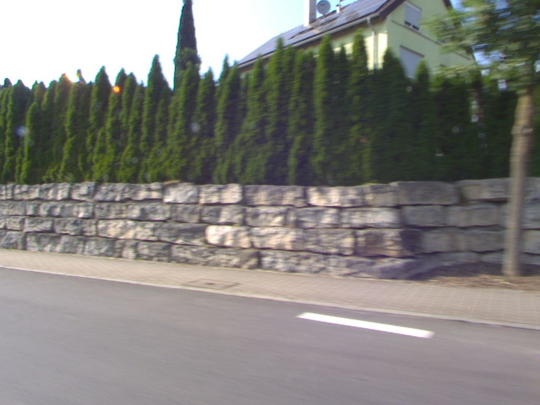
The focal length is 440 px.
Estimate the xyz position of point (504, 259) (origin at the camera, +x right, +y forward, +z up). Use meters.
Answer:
(4.55, 8.23, -1.06)

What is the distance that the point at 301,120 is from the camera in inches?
379

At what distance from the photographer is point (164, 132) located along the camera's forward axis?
11.5 metres

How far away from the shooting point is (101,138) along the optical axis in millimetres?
12553

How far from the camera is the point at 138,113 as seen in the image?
11.9 m

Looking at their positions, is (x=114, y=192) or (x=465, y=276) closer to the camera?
(x=465, y=276)

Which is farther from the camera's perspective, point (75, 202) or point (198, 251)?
point (75, 202)

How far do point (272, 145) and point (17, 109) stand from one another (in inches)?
373

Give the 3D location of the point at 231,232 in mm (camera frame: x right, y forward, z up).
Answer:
(-819, 9531, -623)

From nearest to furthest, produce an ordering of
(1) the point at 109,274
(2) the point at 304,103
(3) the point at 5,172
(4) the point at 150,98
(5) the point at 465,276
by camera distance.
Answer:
(5) the point at 465,276, (1) the point at 109,274, (2) the point at 304,103, (4) the point at 150,98, (3) the point at 5,172

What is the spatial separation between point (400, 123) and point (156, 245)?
6.10 meters

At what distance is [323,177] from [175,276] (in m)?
3.59

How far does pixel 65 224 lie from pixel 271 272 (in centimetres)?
664

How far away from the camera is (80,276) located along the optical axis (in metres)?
8.53

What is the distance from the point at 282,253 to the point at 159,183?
408cm

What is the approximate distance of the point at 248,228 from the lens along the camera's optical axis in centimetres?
944

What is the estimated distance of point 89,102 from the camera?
43.0 ft

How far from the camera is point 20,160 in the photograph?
14.2 m

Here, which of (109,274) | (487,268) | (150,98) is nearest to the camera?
(487,268)

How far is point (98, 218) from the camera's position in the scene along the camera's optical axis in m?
11.8

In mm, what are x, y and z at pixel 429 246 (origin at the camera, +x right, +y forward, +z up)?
(3072, 8259, -809)

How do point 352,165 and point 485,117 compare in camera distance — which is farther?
point 485,117

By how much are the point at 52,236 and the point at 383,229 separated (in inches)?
357
